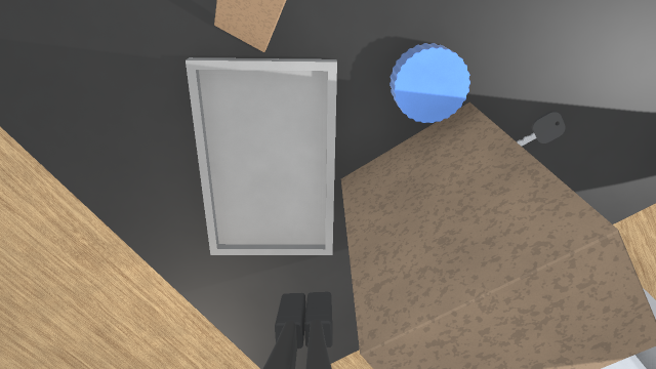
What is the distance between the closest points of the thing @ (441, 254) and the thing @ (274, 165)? Roughly 0.7 cm.
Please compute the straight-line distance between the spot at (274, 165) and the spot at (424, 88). Roughly 15.0 cm.
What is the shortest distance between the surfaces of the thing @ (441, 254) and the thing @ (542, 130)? Roughly 0.8 cm.
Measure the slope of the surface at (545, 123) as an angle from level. Roughly 1°.
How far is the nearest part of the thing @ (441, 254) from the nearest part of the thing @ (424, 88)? Roughly 0.8 cm.
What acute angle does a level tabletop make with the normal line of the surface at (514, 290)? Roughly 90°.
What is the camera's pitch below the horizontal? Roughly 64°.
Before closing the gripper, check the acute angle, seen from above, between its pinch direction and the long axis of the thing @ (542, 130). Roughly 30°.
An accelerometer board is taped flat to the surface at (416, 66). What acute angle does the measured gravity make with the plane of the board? Roughly 90°.
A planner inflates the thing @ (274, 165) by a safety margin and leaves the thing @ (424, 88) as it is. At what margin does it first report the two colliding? Roughly 4.6 cm.
